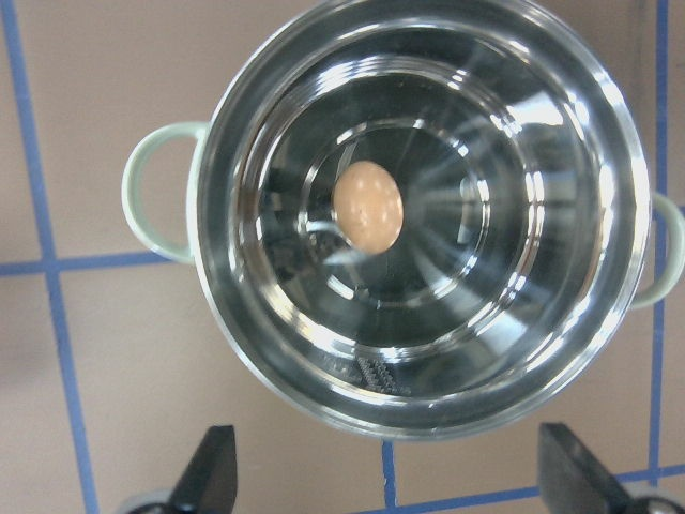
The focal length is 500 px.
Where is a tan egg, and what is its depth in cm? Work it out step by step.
Location: (367, 198)
Opposite edges: (359, 162), (377, 252)
Apparent size = √((377 − 359)² + (252 − 162)²) = 92 px
True size ≈ 6.1 cm
Depth = focal length × true size / apparent size = 500 × 6.1 / 92 = 33.2 cm
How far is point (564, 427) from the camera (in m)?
0.14
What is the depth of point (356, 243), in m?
0.33
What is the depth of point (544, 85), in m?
0.27
